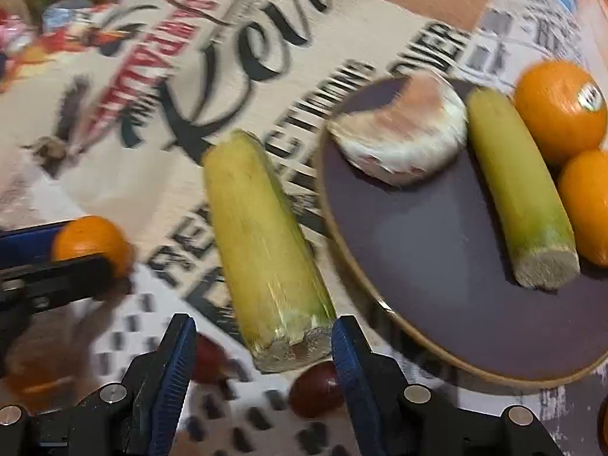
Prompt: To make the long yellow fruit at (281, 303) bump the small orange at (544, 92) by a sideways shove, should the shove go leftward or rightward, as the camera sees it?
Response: rightward

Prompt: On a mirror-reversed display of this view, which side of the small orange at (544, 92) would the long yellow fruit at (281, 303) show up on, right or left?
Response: right

